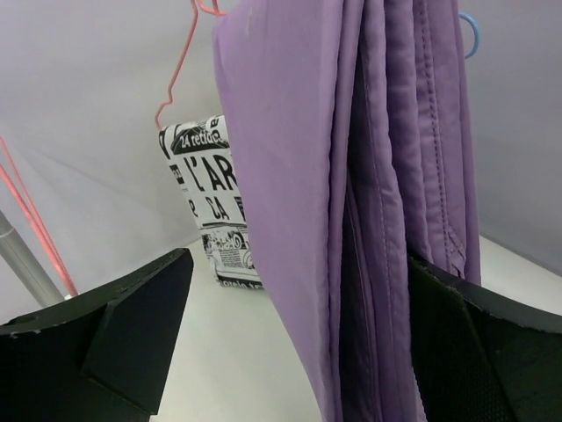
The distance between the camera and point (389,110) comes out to 11.3 cm.
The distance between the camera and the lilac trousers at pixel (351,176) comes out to 11.8 cm.
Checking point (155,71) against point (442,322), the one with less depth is point (442,322).
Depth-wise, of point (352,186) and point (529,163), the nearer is point (352,186).
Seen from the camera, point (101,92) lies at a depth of 53.0 cm.
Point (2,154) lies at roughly 49.7 cm from the camera.
